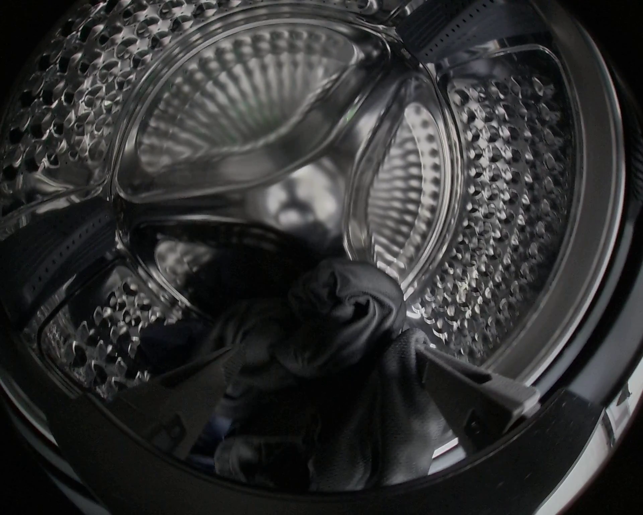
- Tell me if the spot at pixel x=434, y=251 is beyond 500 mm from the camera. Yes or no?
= No
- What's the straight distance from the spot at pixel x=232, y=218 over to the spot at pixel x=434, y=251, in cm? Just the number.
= 31.0
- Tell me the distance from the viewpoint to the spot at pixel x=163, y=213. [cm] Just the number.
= 15.8
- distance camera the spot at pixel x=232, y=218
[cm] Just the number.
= 16.4
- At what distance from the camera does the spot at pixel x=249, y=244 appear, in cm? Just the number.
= 18.5
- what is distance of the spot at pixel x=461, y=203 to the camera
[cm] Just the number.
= 22.0
